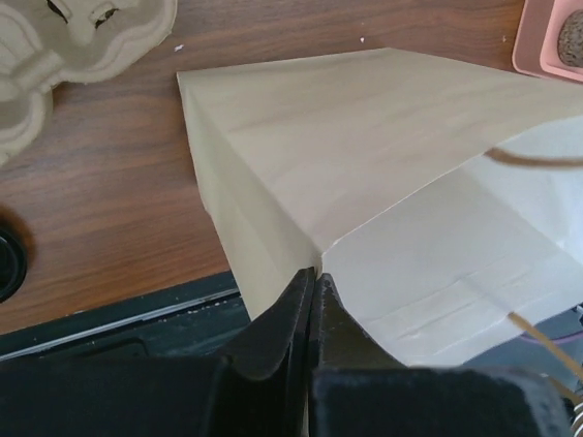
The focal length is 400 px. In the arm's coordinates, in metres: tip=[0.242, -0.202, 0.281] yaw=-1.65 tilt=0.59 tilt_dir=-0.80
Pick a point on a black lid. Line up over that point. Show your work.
Black lid: at (12, 252)
Spot straight below the gripper: (207, 130)
Error right in the image ≈ -0.168 m
Error up in the image ≈ -0.084 m
Image right, in the arm's axes = (cos(yaw), sin(yaw)) = (cos(-1.65), sin(-1.65)) = (-0.079, -0.997)
Image up, in the arm's axes = (-sin(yaw), cos(yaw)) = (0.997, -0.079)
Move = error right × image right + error up × image up = -0.168 × (-0.079, -0.997) + (-0.084) × (0.997, -0.079) = (-0.070, 0.174) m
Target = tip + move = (0.242, -0.202) + (-0.070, 0.174) = (0.172, -0.028) m
Length of the move = √((-0.070)² + 0.174²) = 0.188 m
Lined up before moving (within 0.02 m)? 0.188 ≥ 0.02, so no
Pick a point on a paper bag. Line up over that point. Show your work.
Paper bag: at (341, 164)
Spot straight below the gripper: (207, 130)
Error right in the image ≈ 0.021 m
Error up in the image ≈ 0.033 m, ignoring height (the point only appears below the landing spot because of the viewpoint)
Image right, in the arm's axes = (cos(yaw), sin(yaw)) = (cos(-1.65), sin(-1.65)) = (-0.079, -0.997)
Image up, in the arm's axes = (-sin(yaw), cos(yaw)) = (0.997, -0.079)
Move = error right × image right + error up × image up = 0.021 × (-0.079, -0.997) + 0.033 × (0.997, -0.079) = (0.031, -0.024) m
Target = tip + move = (0.242, -0.202) + (0.031, -0.024) = (0.273, -0.226) m
Length of the move = √(0.031² + (-0.024)²) = 0.039 m
Lined up before moving (within 0.02 m)? 0.039 ≥ 0.02, so no
